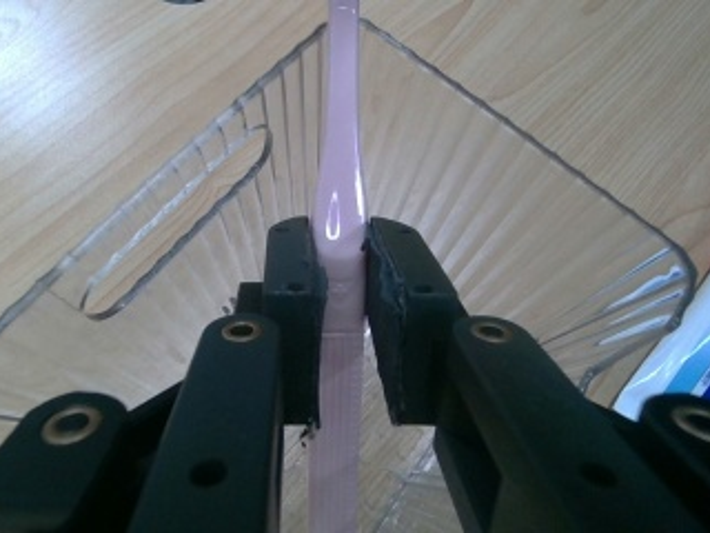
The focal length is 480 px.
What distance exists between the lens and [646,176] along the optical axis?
0.793ft

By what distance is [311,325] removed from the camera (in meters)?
0.080

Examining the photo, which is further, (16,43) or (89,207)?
(16,43)

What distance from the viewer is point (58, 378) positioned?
0.573 feet

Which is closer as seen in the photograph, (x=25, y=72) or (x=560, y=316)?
(x=560, y=316)

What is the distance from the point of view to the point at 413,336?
0.081m

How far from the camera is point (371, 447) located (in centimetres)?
17.9

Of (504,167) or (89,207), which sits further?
(504,167)

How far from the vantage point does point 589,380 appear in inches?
7.81

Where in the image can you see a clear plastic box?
(460, 167)

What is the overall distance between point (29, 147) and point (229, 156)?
96 millimetres

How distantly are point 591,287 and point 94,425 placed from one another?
0.677 feet

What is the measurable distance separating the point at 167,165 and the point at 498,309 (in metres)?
0.161

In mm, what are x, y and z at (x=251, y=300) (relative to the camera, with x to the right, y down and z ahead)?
(-20, 6, 89)

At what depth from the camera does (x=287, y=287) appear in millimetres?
80

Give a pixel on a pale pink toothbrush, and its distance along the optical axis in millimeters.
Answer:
(340, 200), 94 millimeters

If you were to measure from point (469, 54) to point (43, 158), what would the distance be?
223 mm

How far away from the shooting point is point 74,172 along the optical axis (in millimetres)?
210

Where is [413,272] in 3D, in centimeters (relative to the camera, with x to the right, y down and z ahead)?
(1.0, 0.1, 8.6)
